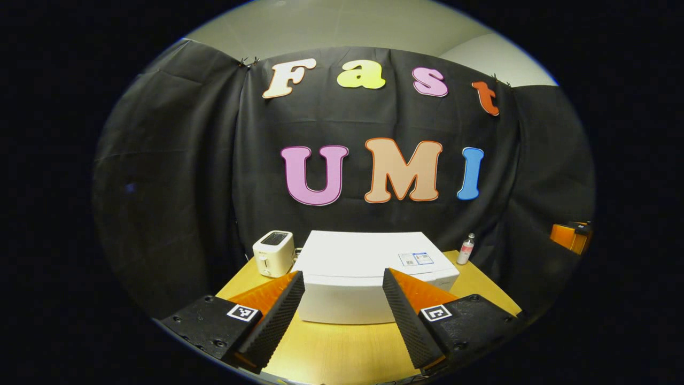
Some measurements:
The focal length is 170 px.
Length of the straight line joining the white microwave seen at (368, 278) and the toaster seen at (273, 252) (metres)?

It's about 0.398 m.

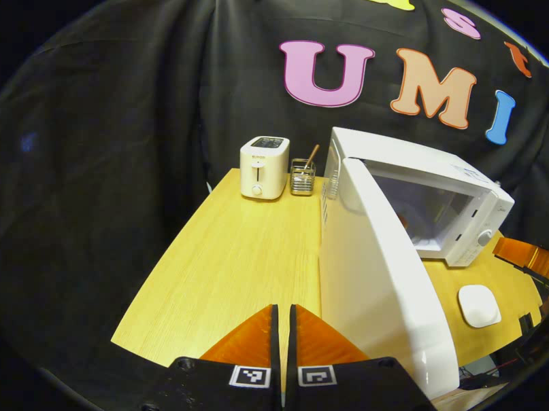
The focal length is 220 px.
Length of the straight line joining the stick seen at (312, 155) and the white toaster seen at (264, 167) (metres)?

It's about 0.215 m.

